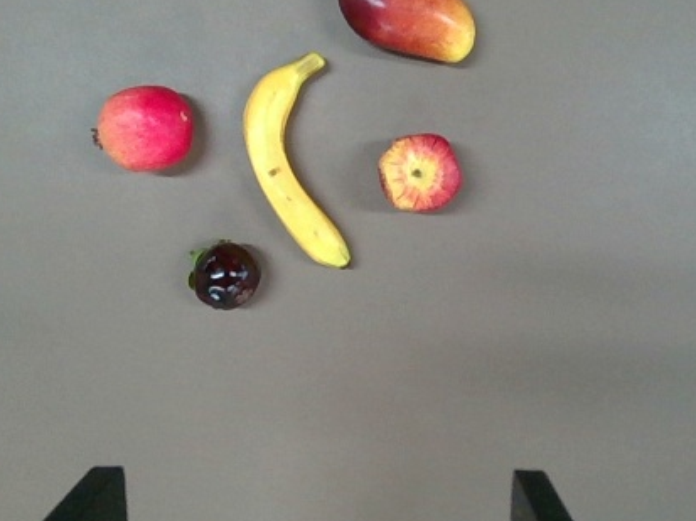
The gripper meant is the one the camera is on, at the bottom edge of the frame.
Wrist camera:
Question: Give me the fingertip distance to the dark fruit at (224, 279). I need it in centimetres. Reply in plain English.
Answer: I'd put it at 42.5 cm.

Question: Give me the fingertip distance to the apple at (418, 169). I need it in centimetres. Reply in plain English.
Answer: I'd put it at 40.3 cm.

Question: Give me the fingertip distance to the large red fruit at (145, 122). I need it in centimetres. Reply in plain English.
Answer: I'd put it at 44.3 cm.

Question: Give me the fingertip distance to the banana. I need it in centimetres. Reply in plain English.
Answer: I'd put it at 44.3 cm.

